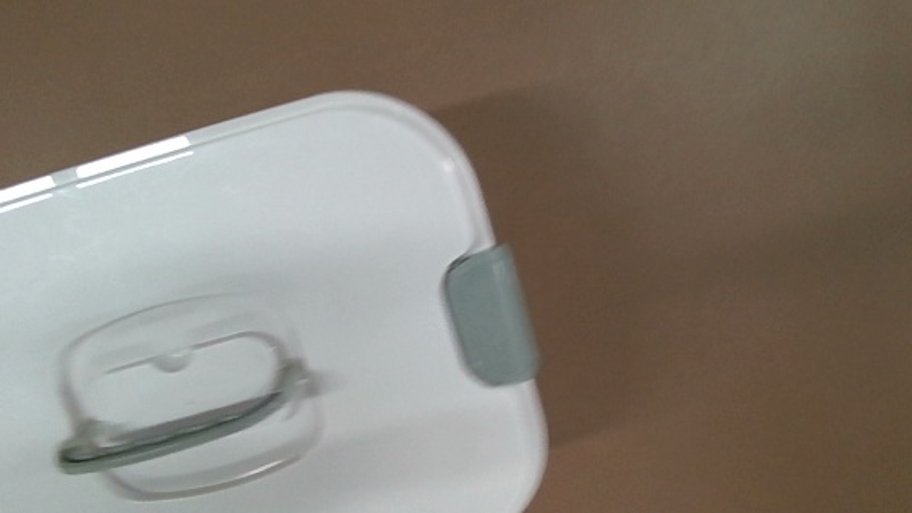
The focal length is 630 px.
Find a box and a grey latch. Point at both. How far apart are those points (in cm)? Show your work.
Box: pixel (282, 226), depth ≈ 28.8 cm
Grey latch: pixel (490, 315), depth ≈ 29.2 cm
Gap in the image plane ≈ 10.5 cm
Depth gap = 29.2 - 28.8 = 0.4 cm
Straight-line distance = √(gap in the image plane² + depth gap²) = √(10.5² + 0.4²) = 10.5 cm
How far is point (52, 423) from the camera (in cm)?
31.0
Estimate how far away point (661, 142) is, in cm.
42.9
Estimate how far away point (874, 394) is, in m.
0.47
